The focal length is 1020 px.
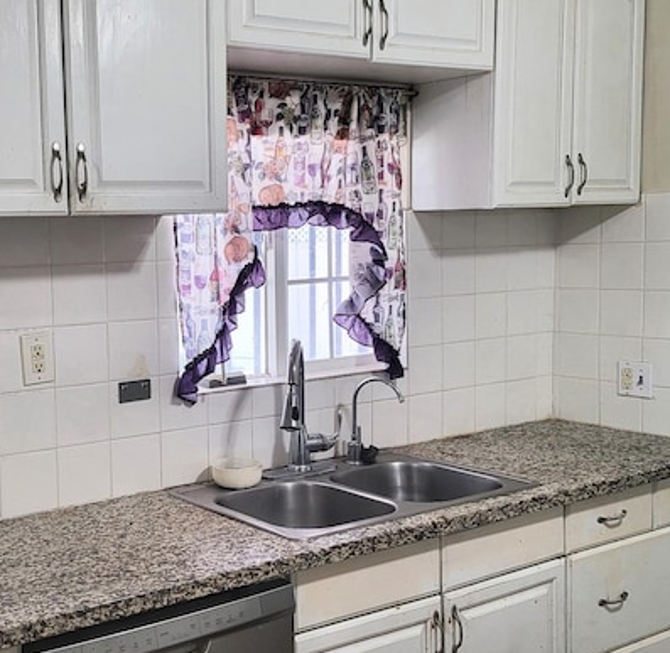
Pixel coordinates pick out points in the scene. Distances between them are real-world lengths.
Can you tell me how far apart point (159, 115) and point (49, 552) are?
949mm

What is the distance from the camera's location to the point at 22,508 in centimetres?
232

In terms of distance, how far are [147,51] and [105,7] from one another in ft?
0.41

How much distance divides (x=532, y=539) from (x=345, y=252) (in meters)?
0.97

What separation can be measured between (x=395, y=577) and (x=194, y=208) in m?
0.94

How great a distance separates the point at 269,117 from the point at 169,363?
2.31ft

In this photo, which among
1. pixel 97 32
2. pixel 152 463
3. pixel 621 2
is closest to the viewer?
pixel 97 32

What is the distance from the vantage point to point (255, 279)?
2.68 meters

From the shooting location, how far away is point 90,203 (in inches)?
81.7

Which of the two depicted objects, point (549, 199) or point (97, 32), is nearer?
point (97, 32)

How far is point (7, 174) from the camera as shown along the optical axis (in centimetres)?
197

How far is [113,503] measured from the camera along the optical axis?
244 centimetres

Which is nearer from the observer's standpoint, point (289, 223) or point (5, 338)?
point (5, 338)

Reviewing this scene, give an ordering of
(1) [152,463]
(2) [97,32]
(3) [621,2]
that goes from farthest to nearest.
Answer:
(3) [621,2] > (1) [152,463] > (2) [97,32]

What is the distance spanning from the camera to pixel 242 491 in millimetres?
2573

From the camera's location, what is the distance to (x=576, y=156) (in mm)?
3040

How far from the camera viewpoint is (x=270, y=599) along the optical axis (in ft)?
6.68

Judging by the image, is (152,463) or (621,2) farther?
(621,2)

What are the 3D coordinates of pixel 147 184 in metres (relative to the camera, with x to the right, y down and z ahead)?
(-0.40, -0.30, 2.15)

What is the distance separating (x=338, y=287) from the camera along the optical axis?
9.80 ft

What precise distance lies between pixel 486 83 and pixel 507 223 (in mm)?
625

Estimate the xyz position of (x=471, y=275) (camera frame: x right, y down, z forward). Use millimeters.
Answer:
(428, -159, 3248)

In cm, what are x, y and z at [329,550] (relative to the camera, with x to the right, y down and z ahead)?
(-1, 47, 212)
